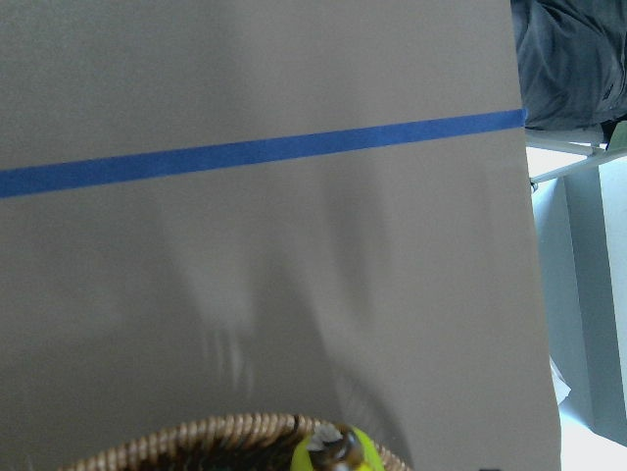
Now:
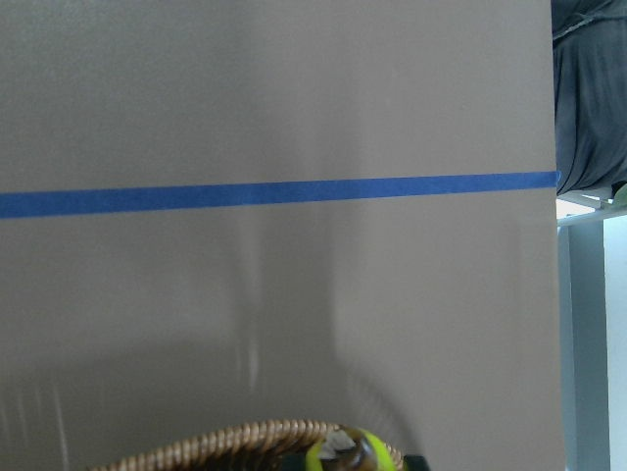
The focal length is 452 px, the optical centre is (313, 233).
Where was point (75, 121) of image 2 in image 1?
out of view
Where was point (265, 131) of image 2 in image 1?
[184, 90]
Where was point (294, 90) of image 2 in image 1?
[213, 41]
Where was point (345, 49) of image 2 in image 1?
out of view
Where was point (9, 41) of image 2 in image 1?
out of view
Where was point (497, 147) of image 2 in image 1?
[455, 87]
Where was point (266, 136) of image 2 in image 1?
[187, 95]
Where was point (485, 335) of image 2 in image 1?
[460, 292]
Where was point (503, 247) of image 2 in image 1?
[472, 197]
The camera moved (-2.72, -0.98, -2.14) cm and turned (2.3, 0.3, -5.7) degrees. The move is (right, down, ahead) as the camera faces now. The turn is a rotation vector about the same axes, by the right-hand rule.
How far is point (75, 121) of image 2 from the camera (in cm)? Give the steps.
Same point in image 1: out of view, so can't triangulate
Depth by eye: about 18.6 cm
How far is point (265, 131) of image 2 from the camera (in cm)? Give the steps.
Same point in image 1: (184, 90)
Lens distortion: small
Without the rotation = (184, 90) rotated by (-2.3, -0.3, 5.7) degrees = (197, 97)
Shift in x = 197 - 265 = -68 px
Pixels from centre = 197 - 313 = -116 px
Depth = (focal length * move right - pixels from centre * move ahead) / shift = (452 * (-2.72) - (-116) * (-2.14)) / (-68) = (-1229.44 - 248.24) / (-68) = -1477.68 / (-68) = 21.7 cm
